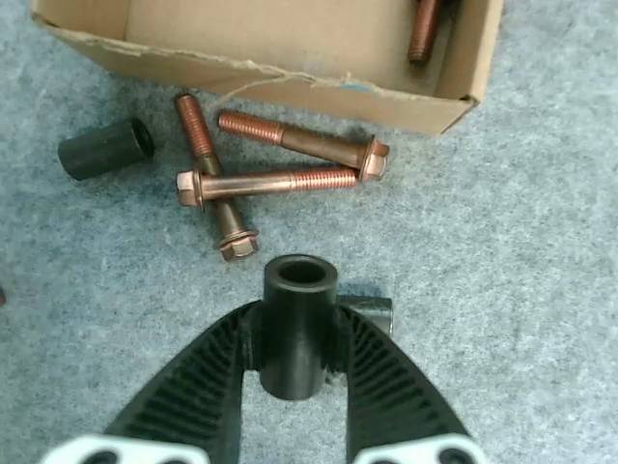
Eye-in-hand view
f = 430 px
Work out how far the box seen at (289, 87) is from the camera's viewpoint. Use cm. Leave out the unit.
Answer:
16.1
How far off is the surface at (324, 214) from whoever took this picture? Use cm. Leave out the unit.
Answer:
19.6
How much further from the lens than the black sleeve seen at (294, 349) is the threaded copper shank seen at (422, 28)? Use cm. Leave out the unit.
Answer:
7.6
Along the viewing direction, how far away is the surface at (288, 428)? Use cm. Leave out the unit.
Answer:
19.7
How far are the loose sleeve seen at (104, 148) and the surface at (218, 261) from each other? Use cm. Leave out the unit.
Answer:
6.7
How far away from the viewer does the loose sleeve seen at (104, 148) sit? Use cm. Leave out the unit.
Answer:
18.5
what is distance of the surface at (226, 170) to the camera
Use cm. Leave out the unit.
Answer:
19.8
